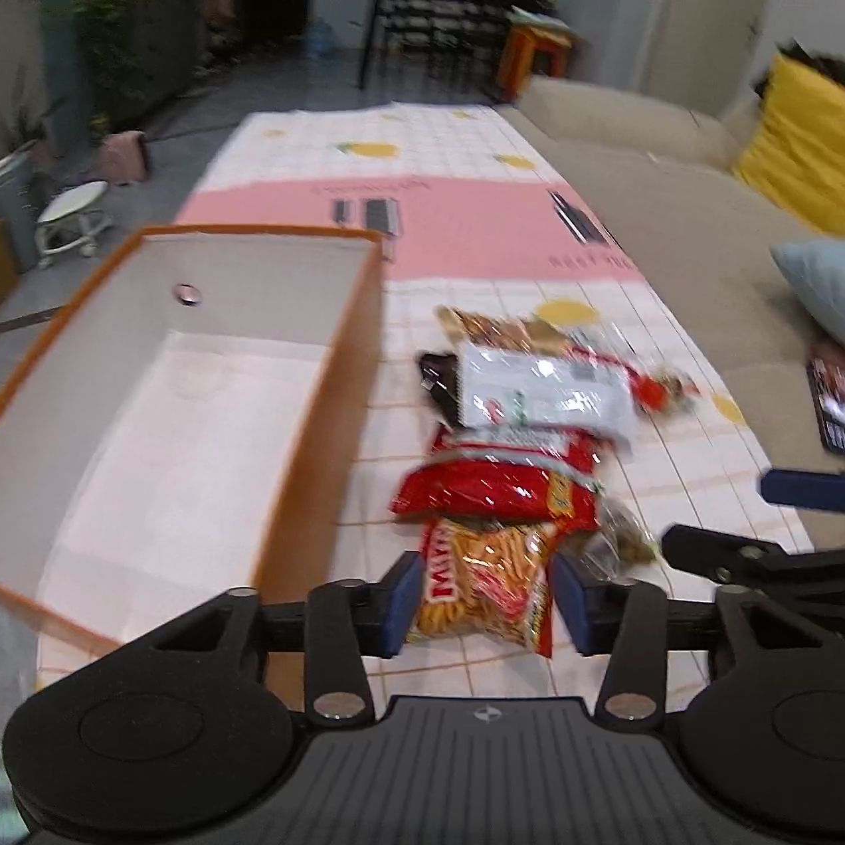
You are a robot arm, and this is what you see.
- how long the red pack at pixel (x=493, y=471) is in mm? Number only.
= 118
- Find the depth of the red pack at pixel (x=493, y=471). (Unit: mm) Number only.
= 305
